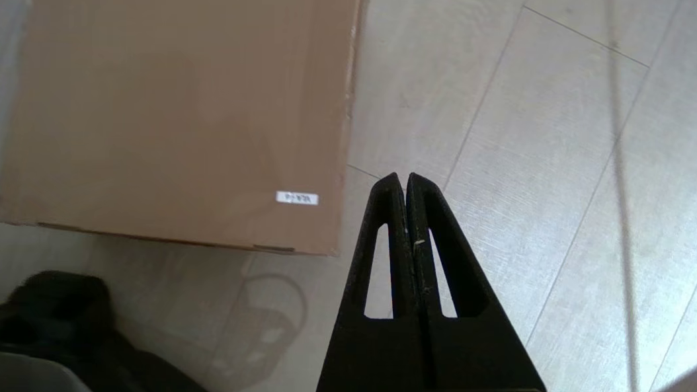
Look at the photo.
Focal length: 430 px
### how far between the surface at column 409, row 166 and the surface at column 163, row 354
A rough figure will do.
42 cm

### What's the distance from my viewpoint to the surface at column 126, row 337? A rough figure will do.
58 cm

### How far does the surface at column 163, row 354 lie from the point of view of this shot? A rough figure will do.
58 cm

